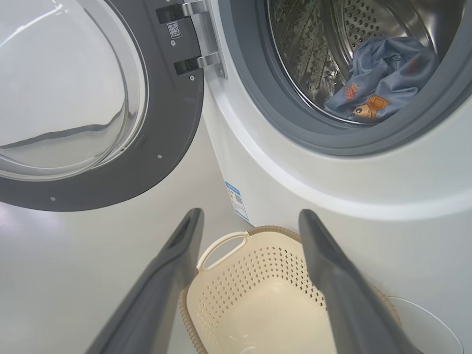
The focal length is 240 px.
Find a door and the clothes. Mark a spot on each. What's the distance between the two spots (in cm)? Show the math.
Door: pixel (52, 98), depth ~ 35.8 cm
Clothes: pixel (381, 79), depth ~ 32.6 cm
Offset in the image plane ~ 47.7 cm
Depth offset = 35.8 - 32.6 = 3.2 cm
Straight-line distance = sqrt(offset in the image plane**2 + depth offset**2) = sqrt(47.7**2 + 3.2**2) = 47.8 cm
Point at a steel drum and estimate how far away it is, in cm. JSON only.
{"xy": [323, 44], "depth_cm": 60.3}
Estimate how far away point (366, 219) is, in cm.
31.0
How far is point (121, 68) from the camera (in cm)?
36.9
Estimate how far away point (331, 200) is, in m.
0.367
